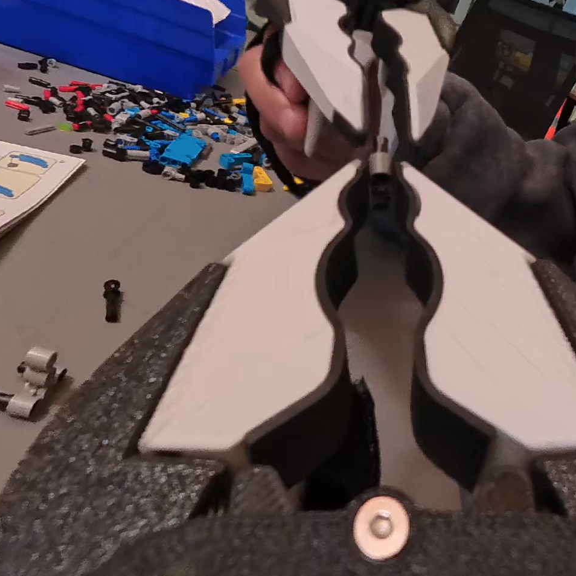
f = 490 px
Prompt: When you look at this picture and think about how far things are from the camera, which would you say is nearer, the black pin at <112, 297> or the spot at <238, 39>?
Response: The black pin at <112, 297> is nearer.

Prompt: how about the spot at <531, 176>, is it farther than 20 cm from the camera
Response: Yes

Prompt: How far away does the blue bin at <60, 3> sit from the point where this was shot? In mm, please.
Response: I'd say 487 mm.

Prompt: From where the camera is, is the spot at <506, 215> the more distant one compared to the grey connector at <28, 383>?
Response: Yes

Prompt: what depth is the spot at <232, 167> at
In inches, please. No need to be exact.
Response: Close to 17 in.

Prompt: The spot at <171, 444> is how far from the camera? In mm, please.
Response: The depth is 72 mm.

